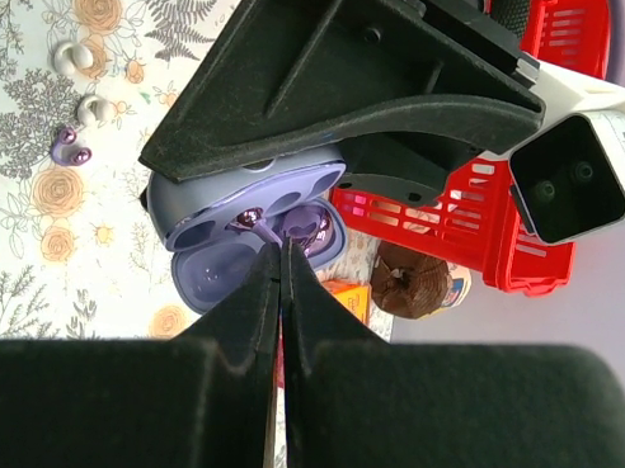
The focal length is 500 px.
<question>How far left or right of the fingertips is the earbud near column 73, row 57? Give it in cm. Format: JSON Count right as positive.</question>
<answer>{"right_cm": -16.1}</answer>
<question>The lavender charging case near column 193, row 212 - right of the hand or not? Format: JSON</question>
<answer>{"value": false}</answer>
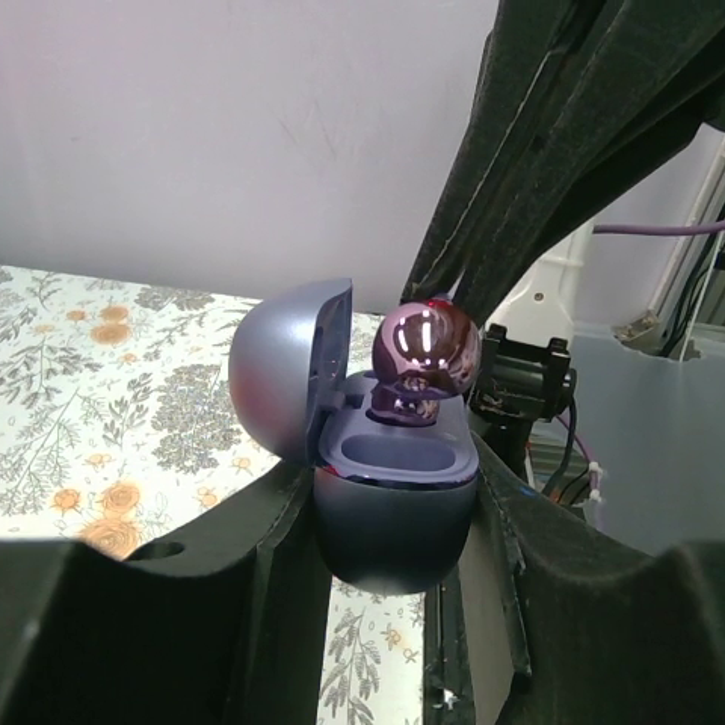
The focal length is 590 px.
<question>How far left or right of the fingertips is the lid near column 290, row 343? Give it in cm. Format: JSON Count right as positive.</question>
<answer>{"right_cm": -1.5}</answer>
